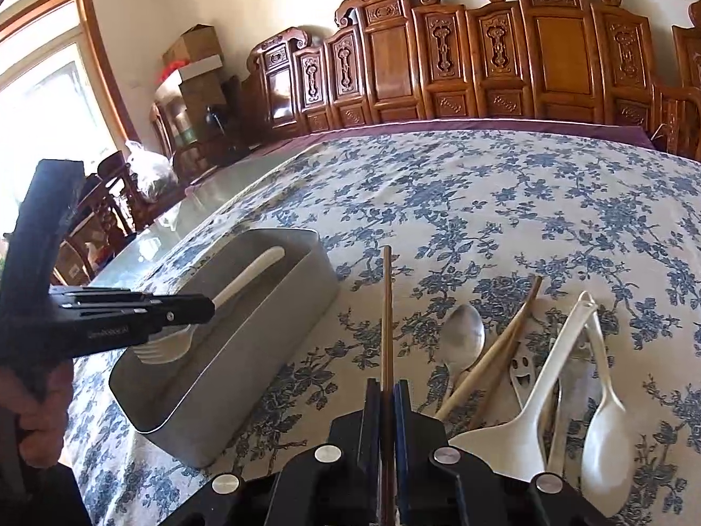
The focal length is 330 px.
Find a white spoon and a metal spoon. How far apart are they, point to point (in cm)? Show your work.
White spoon: at (170, 348), depth ~ 20.0 cm
Metal spoon: at (463, 333), depth ~ 21.9 cm
Offset across the image ~ 20.9 cm
Depth offset = 21.9 - 20.0 = 1.9 cm
Total distance = sqrt(offset across the image**2 + depth offset**2) = sqrt(20.9**2 + 1.9**2) = 21.0 cm
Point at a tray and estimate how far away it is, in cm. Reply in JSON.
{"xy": [189, 405], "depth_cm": 16.5}
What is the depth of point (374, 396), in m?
0.111
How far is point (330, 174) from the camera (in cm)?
53.4
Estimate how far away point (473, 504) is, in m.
0.062
